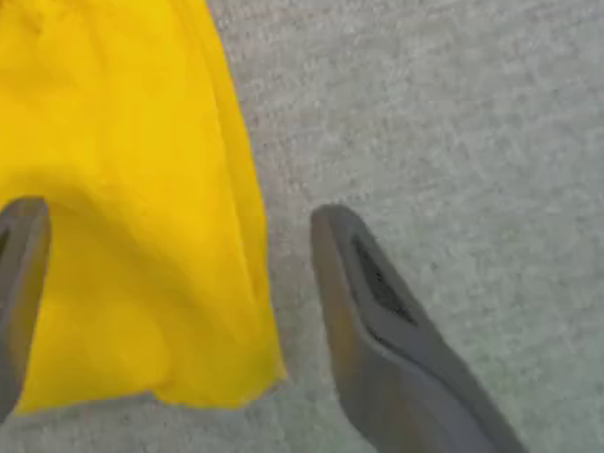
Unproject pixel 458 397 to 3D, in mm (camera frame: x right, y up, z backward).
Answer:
(15, -17, -80)

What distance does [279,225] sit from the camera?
0.386 feet

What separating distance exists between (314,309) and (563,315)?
36 mm

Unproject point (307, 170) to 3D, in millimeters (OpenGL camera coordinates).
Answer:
(1, 9, -119)

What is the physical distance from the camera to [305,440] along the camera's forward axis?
4.51 inches

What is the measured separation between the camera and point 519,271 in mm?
116

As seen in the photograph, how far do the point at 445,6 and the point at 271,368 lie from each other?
6.6 centimetres

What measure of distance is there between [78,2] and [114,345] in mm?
57

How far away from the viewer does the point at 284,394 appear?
0.379 feet

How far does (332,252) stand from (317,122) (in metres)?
0.028

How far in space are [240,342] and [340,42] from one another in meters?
0.053

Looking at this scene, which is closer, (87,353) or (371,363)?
(371,363)

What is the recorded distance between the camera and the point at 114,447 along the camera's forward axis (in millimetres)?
115

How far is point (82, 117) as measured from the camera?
111 mm

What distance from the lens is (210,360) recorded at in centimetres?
11.0

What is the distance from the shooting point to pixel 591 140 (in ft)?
0.387

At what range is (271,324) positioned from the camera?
0.111 m

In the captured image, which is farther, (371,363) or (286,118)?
(286,118)

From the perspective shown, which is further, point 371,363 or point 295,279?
point 295,279

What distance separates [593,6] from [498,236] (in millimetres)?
40

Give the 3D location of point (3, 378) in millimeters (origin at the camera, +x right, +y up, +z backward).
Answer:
(-36, -19, -82)
